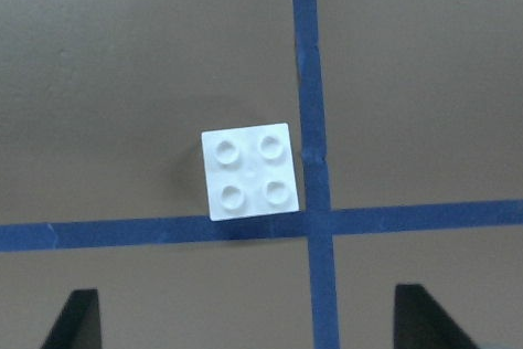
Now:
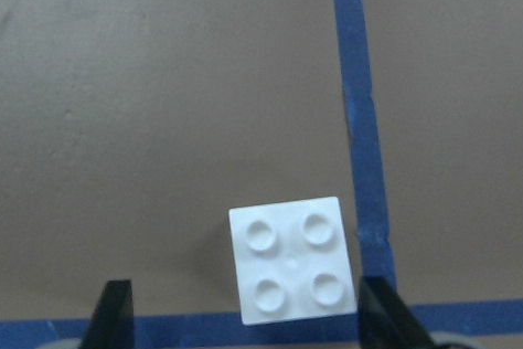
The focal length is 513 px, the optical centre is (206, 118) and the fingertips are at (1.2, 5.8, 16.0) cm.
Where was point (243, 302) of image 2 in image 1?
[211, 203]
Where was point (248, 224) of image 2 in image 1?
[217, 143]
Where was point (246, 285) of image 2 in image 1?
[214, 190]
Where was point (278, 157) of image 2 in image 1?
[241, 92]
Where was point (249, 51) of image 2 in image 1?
[219, 3]
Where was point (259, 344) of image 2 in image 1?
[221, 239]
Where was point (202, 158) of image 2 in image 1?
[178, 92]
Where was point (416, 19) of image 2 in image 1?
out of view
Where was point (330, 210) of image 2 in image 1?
[281, 133]
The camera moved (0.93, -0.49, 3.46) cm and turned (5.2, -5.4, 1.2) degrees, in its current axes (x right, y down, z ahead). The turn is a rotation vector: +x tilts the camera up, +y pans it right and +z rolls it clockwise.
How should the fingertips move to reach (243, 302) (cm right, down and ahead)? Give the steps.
Match in image 1: (211, 203)
Lens distortion: small
Without the rotation = (211, 203) rotated by (-5.2, 5.4, -1.2) degrees = (262, 252)
Parallax in y = 252 - 302 = -50 px
Pixels from centre = 252 - 118 = 134 px
Depth = (focal length * move down - pixels from centre * move ahead) / parallax = (513 * (-0.49) - 134 * 3.46) / (-50) = (-251.37 - 463.64) / (-50) = -715.01 / (-50) = 14.3 cm
Right of the camera = (x - centre x) * depth / focal length = (243 - 206) * 14.3 / 513 = 1.0 cm
Down from the camera = (y - centre y) * depth / focal length = (302 - 118) * 14.3 / 513 = 5.1 cm
From the fingertips = (right, down, depth) - fingertips = (1.0, 5.1, 14.3) - (1.2, 5.8, 16.0) = (-0.2, -0.7, -1.7) cm
Between the fingers? yes
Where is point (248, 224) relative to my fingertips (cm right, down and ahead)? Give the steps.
Match in image 1: (217, 143)
Lens distortion: small
Without the rotation = (217, 143) rotated by (-5.2, 5.4, -1.2) degrees = (267, 190)
Parallax in y = 190 - 224 = -34 px
Pixels from centre = 190 - 118 = 72 px
Depth = (focal length * move down - pixels from centre * move ahead) / parallax = (513 * (-0.49) - 72 * 3.46) / (-34) = (-251.37 - 249.12) / (-34) = -500.49 / (-34) = 14.7 cm
Right of the camera = (x - centre x) * depth / focal length = (248 - 206) * 14.7 / 513 = 1.2 cm
Down from the camera = (y - centre y) * depth / focal length = (224 - 118) * 14.7 / 513 = 3.0 cm
From the fingertips = (right, down, depth) - fingertips = (1.2, 3.0, 14.7) - (1.2, 5.8, 16.0) = (0.0, -2.8, -1.3) cm
Between the fingers? no
